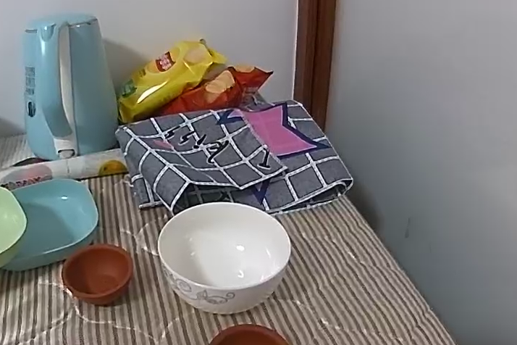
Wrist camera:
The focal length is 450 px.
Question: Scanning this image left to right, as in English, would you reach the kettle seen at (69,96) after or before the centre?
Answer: before

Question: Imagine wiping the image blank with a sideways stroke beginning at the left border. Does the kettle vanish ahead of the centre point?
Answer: yes

